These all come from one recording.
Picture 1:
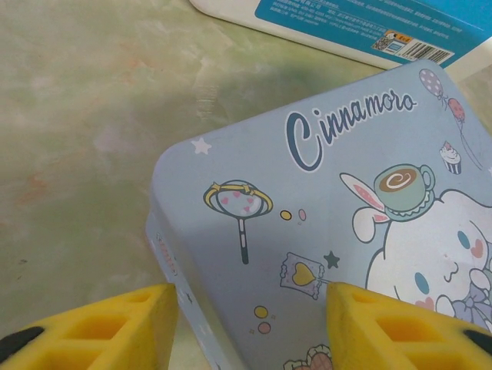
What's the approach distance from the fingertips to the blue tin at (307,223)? ~0.5 inches
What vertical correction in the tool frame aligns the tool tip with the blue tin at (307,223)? 0.5 inches up
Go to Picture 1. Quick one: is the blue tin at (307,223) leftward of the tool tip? no
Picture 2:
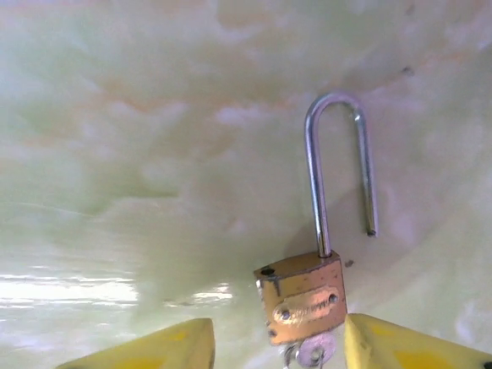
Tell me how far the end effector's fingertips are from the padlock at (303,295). ~0.7 inches
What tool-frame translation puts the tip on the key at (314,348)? 0.6 inches right, 1.4 inches down and 1.0 inches forward
